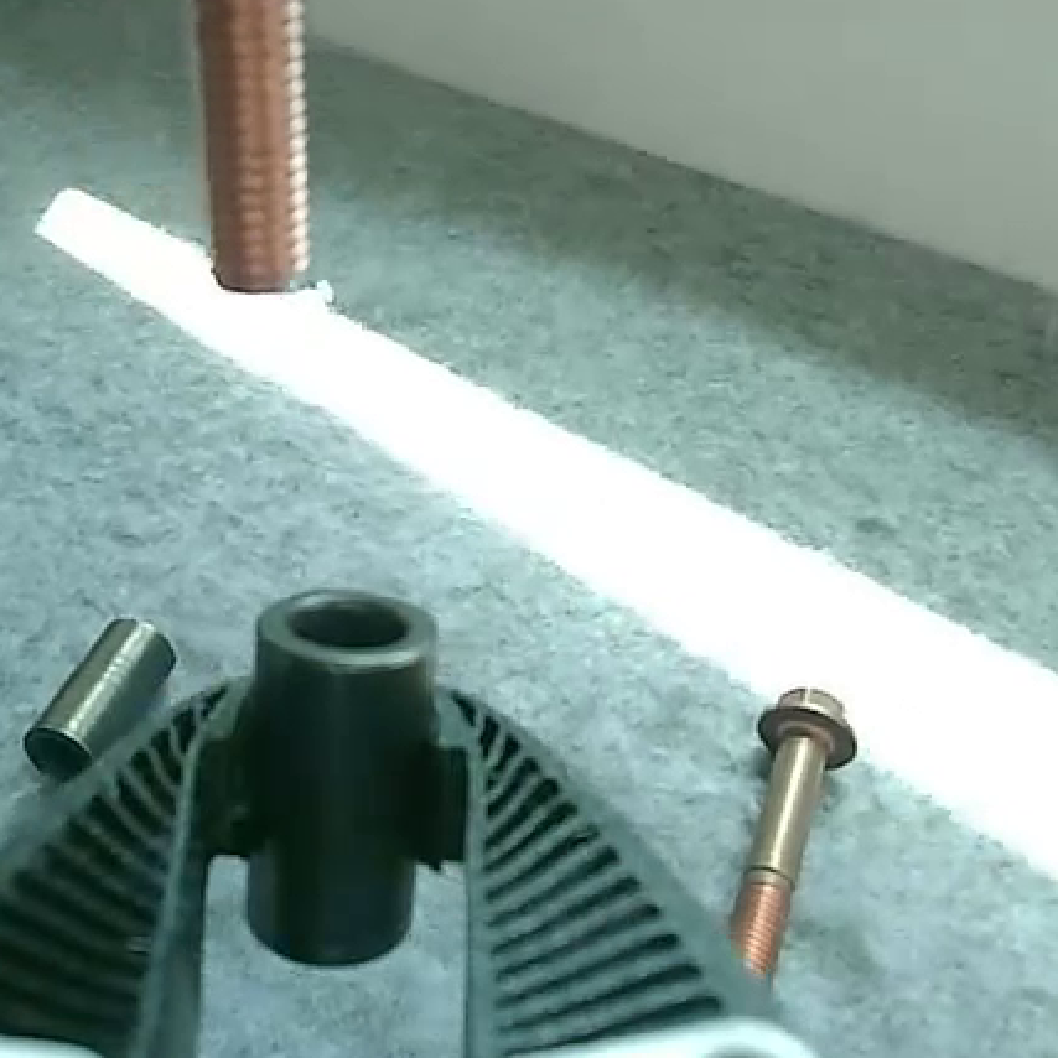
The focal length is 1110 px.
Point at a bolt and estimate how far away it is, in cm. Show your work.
Pixel: (806, 734)
Endpoints: (775, 973), (814, 688)
Apparent size = √((814 - 775)² + (973 - 688)²) = 288 px
Actual size ≈ 6.0 cm
Distance = focal length · actual size / apparent size = 1110 · 6.0 / 288 = 23.1 cm
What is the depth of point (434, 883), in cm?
22.0
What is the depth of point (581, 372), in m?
0.359
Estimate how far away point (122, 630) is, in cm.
24.7
